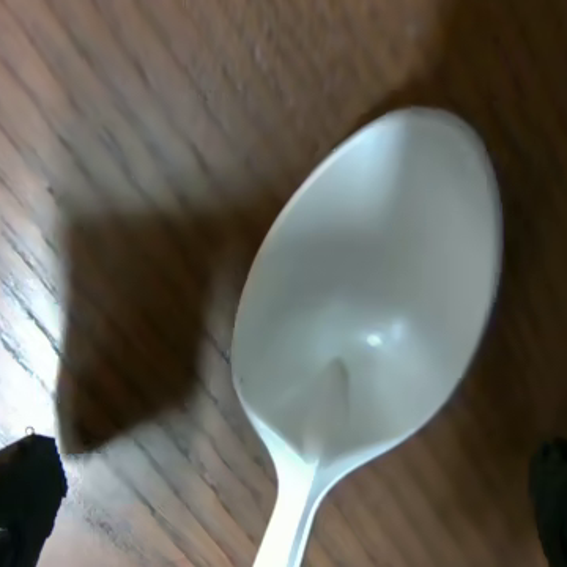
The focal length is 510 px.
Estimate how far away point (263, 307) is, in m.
0.088
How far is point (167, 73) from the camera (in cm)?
7.9
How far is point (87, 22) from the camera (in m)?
0.077
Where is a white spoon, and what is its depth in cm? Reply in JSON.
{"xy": [367, 300], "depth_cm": 8.7}
